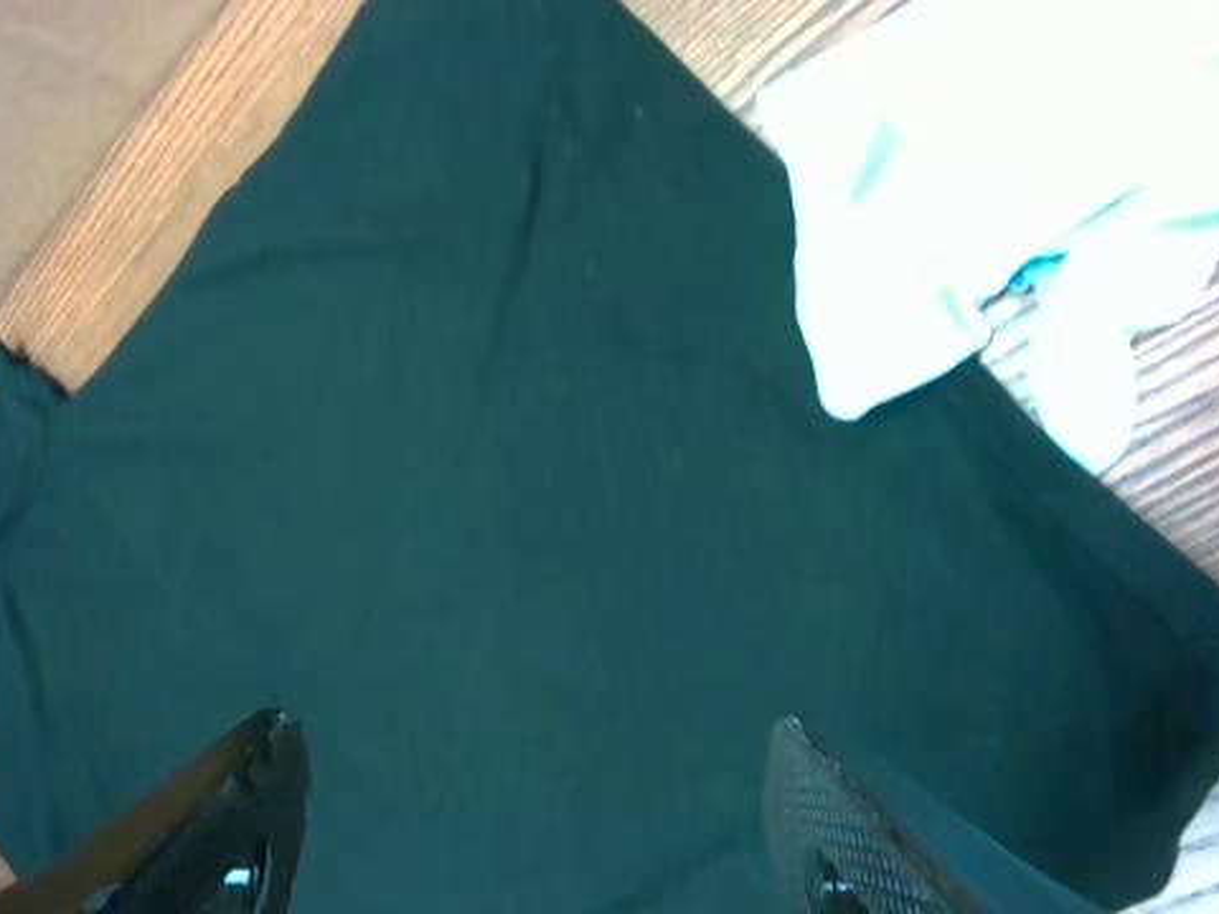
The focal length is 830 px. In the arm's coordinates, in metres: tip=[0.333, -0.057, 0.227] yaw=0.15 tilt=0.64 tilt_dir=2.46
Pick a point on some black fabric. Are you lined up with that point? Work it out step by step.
Black fabric: pixel (448, 498)
Spot straight below the gripper: (822, 567)
Gap right in the image: about -0.168 m
Gap up in the image: about 0.022 m
Image right, in the arm's axes = (cos(yaw), sin(yaw)) = (cos(0.15), sin(0.15)) = (0.989, 0.149)
Image up, in the arm's axes = (-sin(yaw), cos(yaw)) = (-0.149, 0.989)
Move = gap right * image right + gap up * image up = -0.168 * (0.989, 0.149) + 0.022 * (-0.149, 0.989) = (-0.169, -0.003) m
New position = tip + move = (0.333, -0.057) + (-0.169, -0.003) = (0.164, -0.060) m
Distance to move = sqrt((-0.169)^2 + (-0.003)^2) = 0.169 m
Lined up (within 0.02 m)? 0.169 >= 0.02, so no
